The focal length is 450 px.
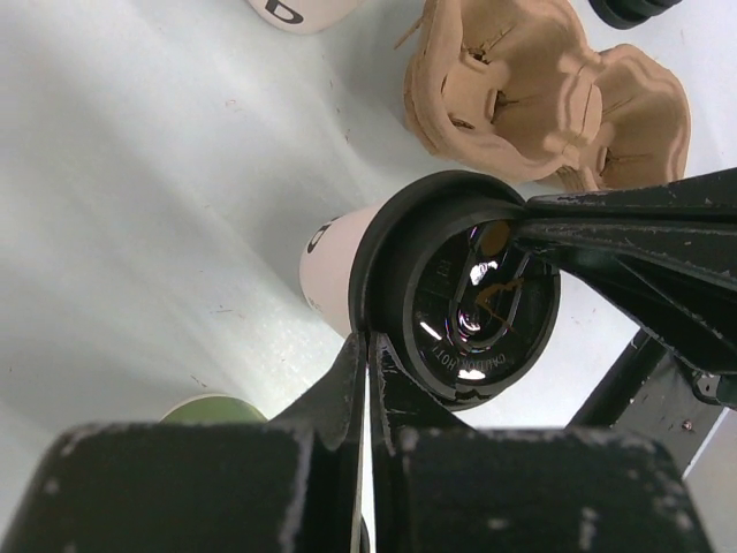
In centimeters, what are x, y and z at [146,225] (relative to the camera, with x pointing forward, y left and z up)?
(21.6, 10.9, 2.7)

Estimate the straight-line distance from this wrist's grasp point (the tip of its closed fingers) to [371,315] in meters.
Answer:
0.006

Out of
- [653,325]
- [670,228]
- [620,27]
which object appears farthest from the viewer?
[620,27]

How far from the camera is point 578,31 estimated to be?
0.249m

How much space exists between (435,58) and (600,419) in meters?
0.326

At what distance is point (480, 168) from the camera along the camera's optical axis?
0.235 m

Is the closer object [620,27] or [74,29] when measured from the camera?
[74,29]

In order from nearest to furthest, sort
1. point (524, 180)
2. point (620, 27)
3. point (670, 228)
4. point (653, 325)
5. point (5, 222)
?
point (670, 228) < point (653, 325) < point (5, 222) < point (524, 180) < point (620, 27)

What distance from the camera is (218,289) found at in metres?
0.234

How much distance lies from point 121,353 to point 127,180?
0.272 feet

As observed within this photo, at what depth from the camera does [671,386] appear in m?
0.412

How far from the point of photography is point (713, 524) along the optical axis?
468 millimetres

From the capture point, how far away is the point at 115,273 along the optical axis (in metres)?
0.213

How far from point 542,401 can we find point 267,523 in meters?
0.353

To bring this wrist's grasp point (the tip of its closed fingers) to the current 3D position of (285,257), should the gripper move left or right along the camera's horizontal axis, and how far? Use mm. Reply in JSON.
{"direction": "left", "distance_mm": 46}

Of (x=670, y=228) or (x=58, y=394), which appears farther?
(x=58, y=394)

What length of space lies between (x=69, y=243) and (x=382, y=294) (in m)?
0.154

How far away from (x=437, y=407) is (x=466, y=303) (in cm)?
8.0

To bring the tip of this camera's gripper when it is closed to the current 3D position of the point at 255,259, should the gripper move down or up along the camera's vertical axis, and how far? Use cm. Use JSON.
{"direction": "up", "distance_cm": 2.9}

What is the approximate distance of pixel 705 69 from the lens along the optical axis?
0.395 meters

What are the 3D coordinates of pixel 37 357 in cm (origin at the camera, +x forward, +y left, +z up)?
(20.2, 15.2, -3.5)

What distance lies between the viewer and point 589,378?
1.204 ft

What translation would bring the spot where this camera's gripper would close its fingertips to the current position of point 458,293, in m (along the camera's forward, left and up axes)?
(0.005, -0.032, 0.013)

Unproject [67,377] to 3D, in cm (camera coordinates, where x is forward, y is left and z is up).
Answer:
(20.8, 14.3, -4.5)

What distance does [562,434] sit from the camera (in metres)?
0.033

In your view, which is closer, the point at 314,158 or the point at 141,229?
the point at 141,229

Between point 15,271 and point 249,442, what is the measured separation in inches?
8.68
